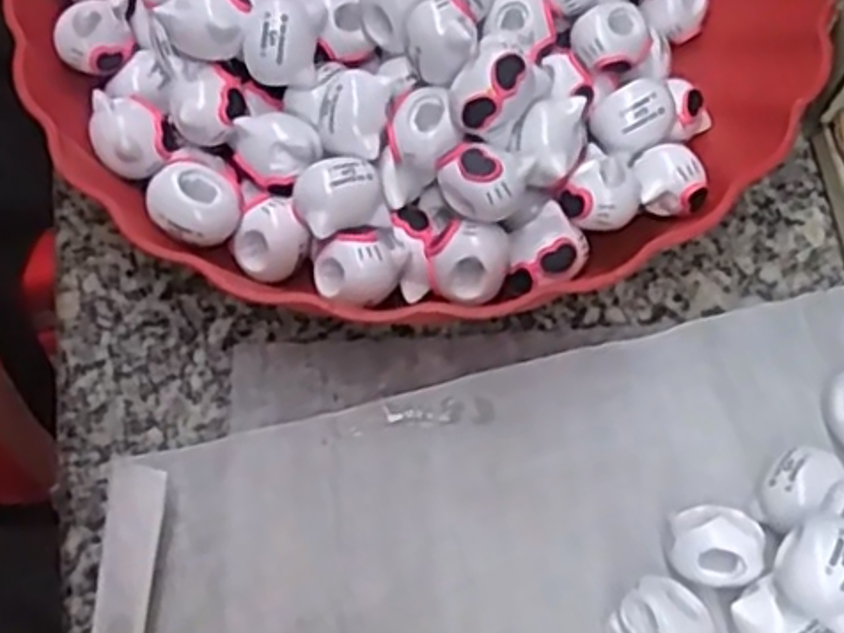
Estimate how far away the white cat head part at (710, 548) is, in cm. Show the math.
Edge pixels: (665, 548), (767, 548)
True size ~ 2.7 cm
Apparent size = 767 - 665 = 102 px
Focal length ~ 1070 px
Distance from the camera = focal length * true size / apparent size = 1070 * 2.7 / 102 = 28.3 cm
